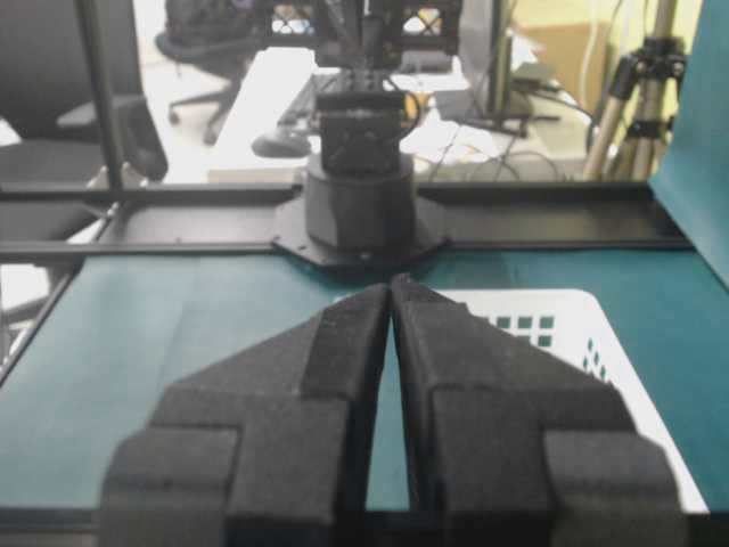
Guess how far the basket at (568, 331) is from the lens.
It's roughly 55.6 centimetres from the lens.
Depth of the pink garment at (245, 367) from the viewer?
I can't spot any pink garment.
Please tell me the depth of the spot at (359, 223) as seen from the camera.
The spot at (359, 223) sits about 73.7 centimetres away.
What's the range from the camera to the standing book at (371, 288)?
There isn't a standing book in this view.
Give me the direct distance from the spot at (534, 116) to the spot at (568, 317).
It's about 111.2 centimetres.
